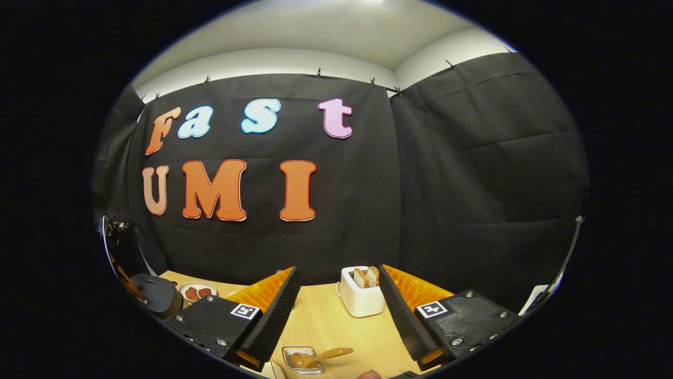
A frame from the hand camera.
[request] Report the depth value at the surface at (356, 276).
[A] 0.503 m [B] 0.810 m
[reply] A
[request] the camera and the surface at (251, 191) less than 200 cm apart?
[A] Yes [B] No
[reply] A
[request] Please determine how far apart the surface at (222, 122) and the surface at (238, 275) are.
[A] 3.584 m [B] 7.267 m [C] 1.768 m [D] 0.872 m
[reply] D
